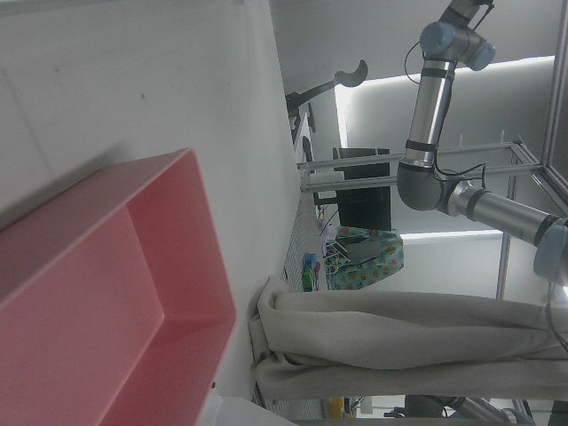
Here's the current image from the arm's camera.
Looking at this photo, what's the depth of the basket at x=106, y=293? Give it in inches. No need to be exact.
17 inches
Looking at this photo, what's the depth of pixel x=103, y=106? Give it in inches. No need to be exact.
18 inches
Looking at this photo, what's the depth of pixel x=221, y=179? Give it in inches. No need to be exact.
32 inches
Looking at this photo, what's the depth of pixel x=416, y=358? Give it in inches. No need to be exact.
33 inches
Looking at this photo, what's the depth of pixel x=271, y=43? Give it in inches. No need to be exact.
53 inches
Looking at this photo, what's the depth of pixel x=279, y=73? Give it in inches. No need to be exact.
57 inches
